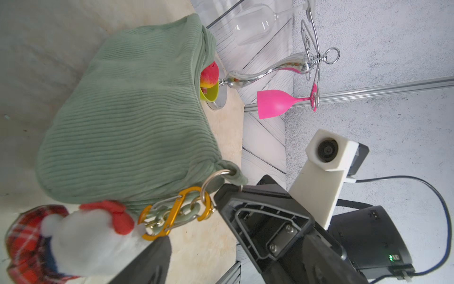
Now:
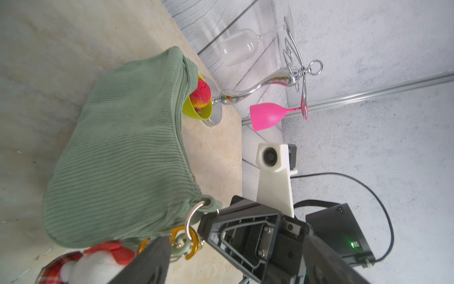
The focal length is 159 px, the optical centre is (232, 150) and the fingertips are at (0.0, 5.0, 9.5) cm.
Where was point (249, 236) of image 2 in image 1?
[265, 225]
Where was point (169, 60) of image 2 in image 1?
[188, 26]
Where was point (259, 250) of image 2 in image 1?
[272, 244]
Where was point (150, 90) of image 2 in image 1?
[165, 55]
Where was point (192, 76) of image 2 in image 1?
[210, 47]
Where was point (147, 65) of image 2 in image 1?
[161, 32]
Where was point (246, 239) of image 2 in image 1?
[262, 226]
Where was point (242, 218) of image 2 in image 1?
[265, 205]
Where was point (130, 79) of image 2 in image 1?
[143, 42]
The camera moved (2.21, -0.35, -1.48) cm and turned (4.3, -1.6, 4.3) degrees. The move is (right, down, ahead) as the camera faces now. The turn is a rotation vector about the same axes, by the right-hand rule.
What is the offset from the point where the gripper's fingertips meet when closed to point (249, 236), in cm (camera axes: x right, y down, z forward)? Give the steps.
Same point in image 1: (265, 225)
Lens distortion: small
With the camera's turn undone = (265, 225) rotated by (-4.3, 1.6, -4.3) degrees = (277, 238)
Parallax in x = 277 - 249 = 28 px
Pixels from centre = 277 - 232 = 45 px
Depth = (focal length * move right - pixels from centre * move ahead) / parallax = (159 * 2.21 - 45 * (-1.48)) / 28 = (351.39 - (-66.6)) / 28 = 417.99 / 28 = 14.9 cm
Right of the camera ≈ 1.6 cm
Down from the camera ≈ 7.5 cm
Offset = (right, down, depth) - fingertips = (1.6, 7.5, 14.9) - (0.0, 5.0, 9.5) = (1.6, 2.5, 5.4) cm
Between the fingers? no
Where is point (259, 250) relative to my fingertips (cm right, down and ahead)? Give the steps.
Same point in image 1: (272, 244)
Lens distortion: small
With the camera's turn undone = (272, 244) rotated by (-4.3, 1.6, -4.3) degrees = (287, 258)
Parallax in x = 287 - 259 = 28 px
Pixels from centre = 287 - 232 = 55 px
Depth = (focal length * move right - pixels from centre * move ahead) / parallax = (159 * 2.21 - 55 * (-1.48)) / 28 = (351.39 - (-81.4)) / 28 = 432.79 / 28 = 15.5 cm
Right of the camera ≈ 2.7 cm
Down from the camera ≈ 9.1 cm
Offset = (right, down, depth) - fingertips = (2.7, 9.1, 15.5) - (0.0, 5.0, 9.5) = (2.7, 4.1, 6.0) cm
Between the fingers? no
